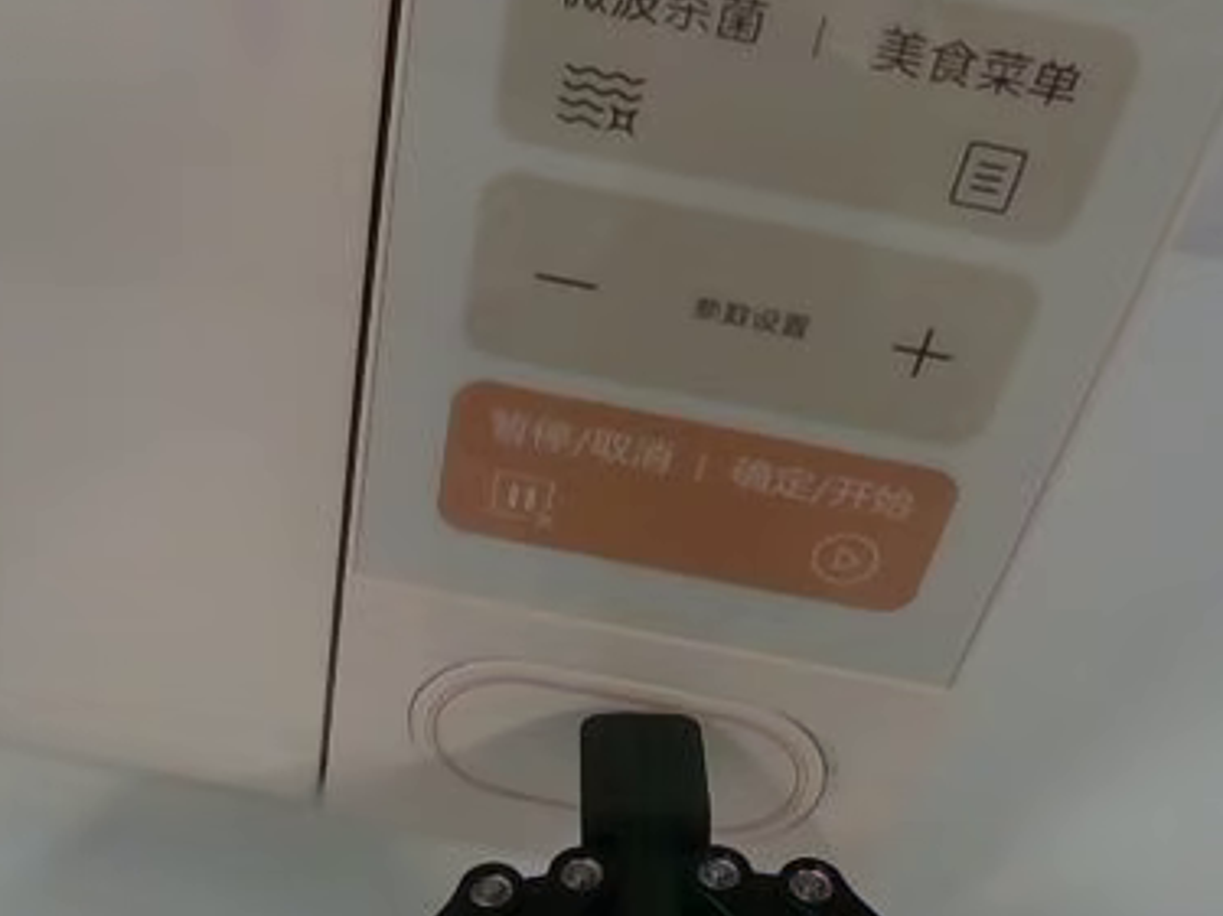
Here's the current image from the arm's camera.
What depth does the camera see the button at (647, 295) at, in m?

0.137 m

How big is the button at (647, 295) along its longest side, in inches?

2.3 in

